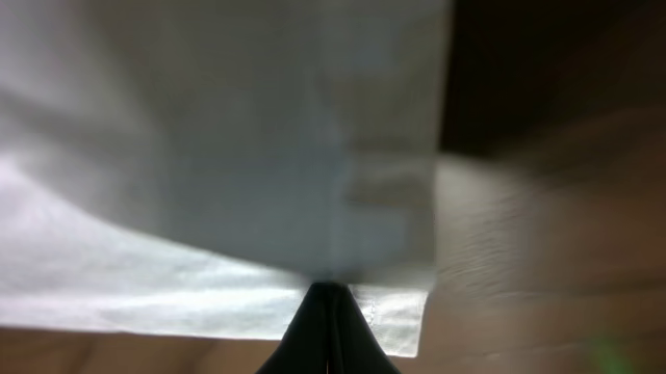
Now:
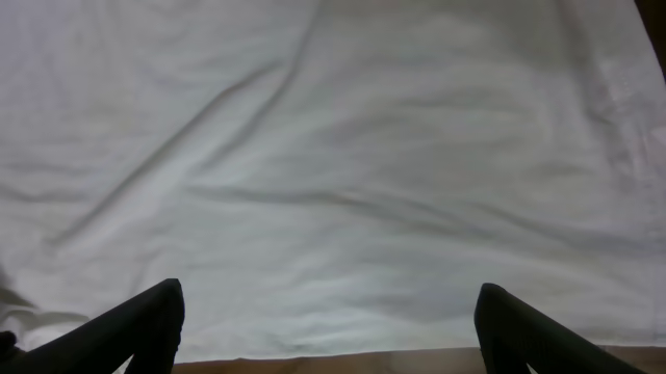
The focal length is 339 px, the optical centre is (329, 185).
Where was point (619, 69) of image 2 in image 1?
out of view
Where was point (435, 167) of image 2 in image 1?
out of view
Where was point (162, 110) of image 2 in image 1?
out of view
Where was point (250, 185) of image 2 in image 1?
out of view
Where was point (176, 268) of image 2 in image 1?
out of view
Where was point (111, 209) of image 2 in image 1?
out of view
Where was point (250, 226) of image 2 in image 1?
out of view
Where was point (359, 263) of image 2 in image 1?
out of view
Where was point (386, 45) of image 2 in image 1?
out of view
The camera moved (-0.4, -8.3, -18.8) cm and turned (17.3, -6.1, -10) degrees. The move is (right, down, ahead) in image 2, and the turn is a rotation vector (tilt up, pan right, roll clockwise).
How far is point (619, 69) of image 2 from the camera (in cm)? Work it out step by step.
Same point in image 1: out of view, so can't triangulate
Depth ≈ 16.0 cm
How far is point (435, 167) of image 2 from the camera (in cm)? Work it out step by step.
Same point in image 1: out of view, so can't triangulate
Depth ≈ 20.0 cm
